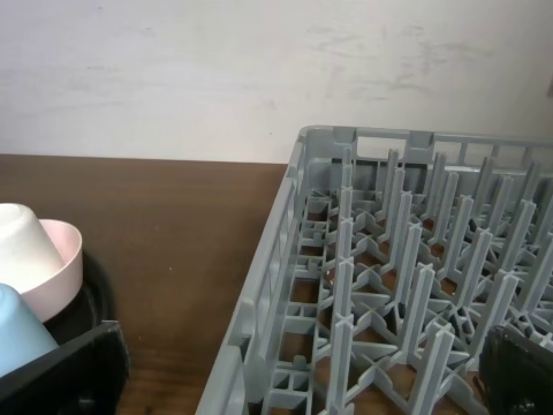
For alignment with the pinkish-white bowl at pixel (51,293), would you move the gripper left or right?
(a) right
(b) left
(b)
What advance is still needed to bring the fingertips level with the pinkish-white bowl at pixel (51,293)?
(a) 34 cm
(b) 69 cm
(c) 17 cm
(c)
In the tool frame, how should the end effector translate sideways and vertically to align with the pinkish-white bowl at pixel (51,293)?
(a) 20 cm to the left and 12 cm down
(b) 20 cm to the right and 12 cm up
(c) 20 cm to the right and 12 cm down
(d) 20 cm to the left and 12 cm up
(a)
